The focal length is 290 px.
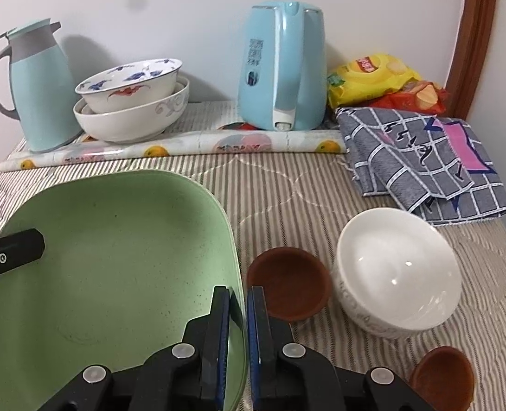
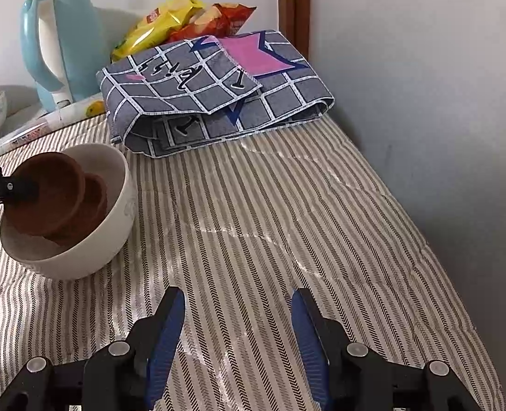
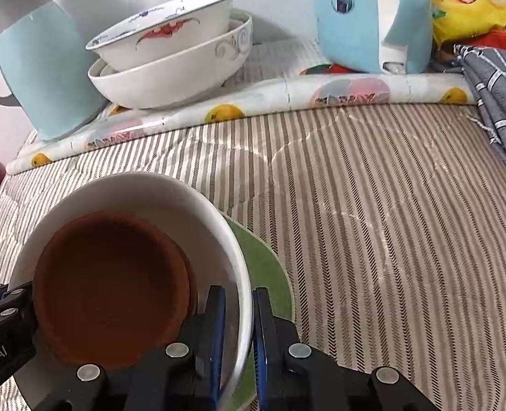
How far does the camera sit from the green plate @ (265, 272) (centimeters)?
15.7 centimeters

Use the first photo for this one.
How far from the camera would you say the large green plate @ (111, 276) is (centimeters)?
14.2 centimeters

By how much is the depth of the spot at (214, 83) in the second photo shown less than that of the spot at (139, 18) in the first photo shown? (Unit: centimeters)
8.5 centimeters

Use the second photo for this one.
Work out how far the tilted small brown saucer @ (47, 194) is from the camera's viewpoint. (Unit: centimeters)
18.6 centimeters

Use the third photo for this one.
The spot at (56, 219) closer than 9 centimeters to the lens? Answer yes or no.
no

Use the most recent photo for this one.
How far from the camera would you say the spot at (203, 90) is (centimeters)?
26.1 centimeters

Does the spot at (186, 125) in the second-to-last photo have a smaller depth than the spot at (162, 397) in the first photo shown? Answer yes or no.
no

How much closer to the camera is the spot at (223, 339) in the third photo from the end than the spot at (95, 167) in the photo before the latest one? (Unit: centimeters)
13.6 centimeters

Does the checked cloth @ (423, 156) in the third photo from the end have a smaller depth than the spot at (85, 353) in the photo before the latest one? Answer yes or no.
no

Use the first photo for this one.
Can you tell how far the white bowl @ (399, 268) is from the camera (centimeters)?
24.6 centimeters

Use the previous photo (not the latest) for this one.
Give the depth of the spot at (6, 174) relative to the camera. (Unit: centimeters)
29.5 centimeters

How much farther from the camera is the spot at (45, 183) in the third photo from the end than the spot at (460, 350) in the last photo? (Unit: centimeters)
23.3 centimeters

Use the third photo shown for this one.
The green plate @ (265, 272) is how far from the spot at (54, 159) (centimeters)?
30.2 centimeters

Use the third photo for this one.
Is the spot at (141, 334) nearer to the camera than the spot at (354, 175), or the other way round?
the spot at (141, 334)

